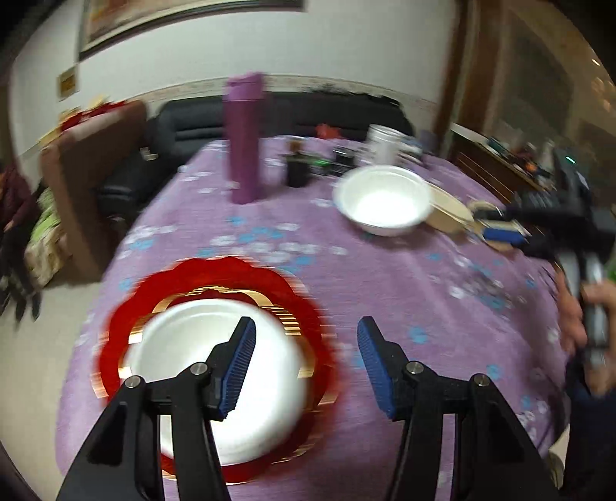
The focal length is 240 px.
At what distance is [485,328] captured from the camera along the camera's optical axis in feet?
0.793

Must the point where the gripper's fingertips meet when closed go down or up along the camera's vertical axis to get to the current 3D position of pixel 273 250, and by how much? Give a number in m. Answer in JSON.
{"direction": "up", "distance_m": 0.046}

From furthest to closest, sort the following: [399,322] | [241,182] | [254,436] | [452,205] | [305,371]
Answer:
[452,205] → [241,182] → [399,322] → [305,371] → [254,436]

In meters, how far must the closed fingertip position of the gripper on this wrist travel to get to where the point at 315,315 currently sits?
0.069

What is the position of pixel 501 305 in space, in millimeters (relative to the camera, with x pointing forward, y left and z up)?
(272, -305, -72)

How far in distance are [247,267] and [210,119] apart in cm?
148.9

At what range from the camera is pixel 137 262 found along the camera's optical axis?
10.28 inches

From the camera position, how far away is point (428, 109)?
1539 mm

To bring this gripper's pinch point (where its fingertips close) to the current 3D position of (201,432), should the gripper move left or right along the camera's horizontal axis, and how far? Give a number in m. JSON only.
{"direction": "left", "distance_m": 0.028}

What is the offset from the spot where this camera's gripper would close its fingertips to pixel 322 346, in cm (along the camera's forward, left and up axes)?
(4.9, -1.3, -3.5)

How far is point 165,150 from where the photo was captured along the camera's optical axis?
1.234m

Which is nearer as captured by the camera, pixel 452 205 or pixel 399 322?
pixel 399 322

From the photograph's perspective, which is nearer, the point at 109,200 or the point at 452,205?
the point at 452,205

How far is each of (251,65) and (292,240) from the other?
5.452 ft

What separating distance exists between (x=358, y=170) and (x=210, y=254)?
0.283 meters

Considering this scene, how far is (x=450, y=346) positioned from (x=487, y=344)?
0.219ft

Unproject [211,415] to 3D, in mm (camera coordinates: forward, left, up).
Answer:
(61, 31, -51)

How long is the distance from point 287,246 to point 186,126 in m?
1.475

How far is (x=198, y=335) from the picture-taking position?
0.576ft

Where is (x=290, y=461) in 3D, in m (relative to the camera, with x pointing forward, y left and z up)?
(0.135, 0.013, -0.158)

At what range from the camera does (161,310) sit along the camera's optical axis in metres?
0.194

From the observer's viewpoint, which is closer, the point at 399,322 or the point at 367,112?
the point at 399,322

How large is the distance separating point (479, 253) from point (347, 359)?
0.341 metres

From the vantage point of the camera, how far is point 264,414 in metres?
0.134

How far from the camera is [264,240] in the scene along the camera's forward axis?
1.083 feet

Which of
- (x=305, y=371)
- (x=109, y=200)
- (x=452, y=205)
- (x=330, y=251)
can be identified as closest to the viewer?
(x=305, y=371)

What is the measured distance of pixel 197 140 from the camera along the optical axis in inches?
50.58
